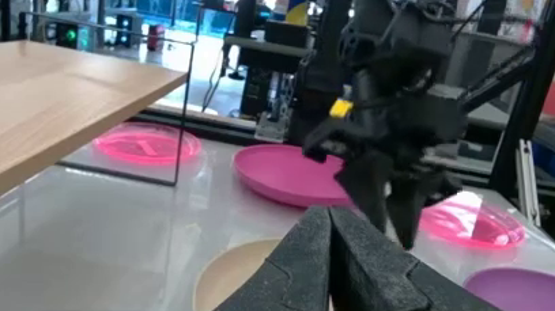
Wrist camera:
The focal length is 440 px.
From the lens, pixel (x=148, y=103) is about 42.0 centimetres away.
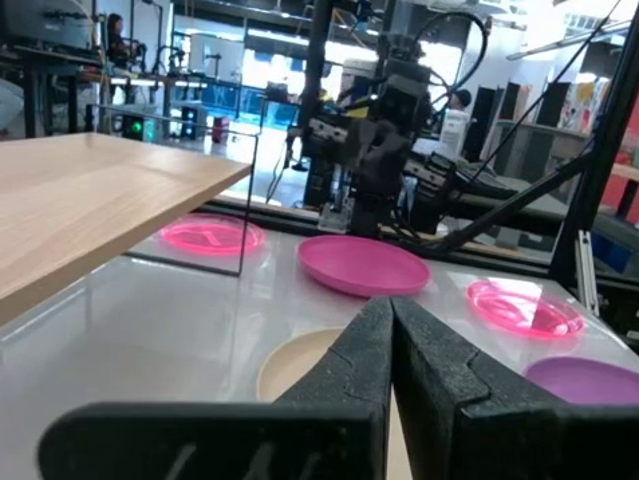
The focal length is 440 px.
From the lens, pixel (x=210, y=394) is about 37.4 centimetres away.
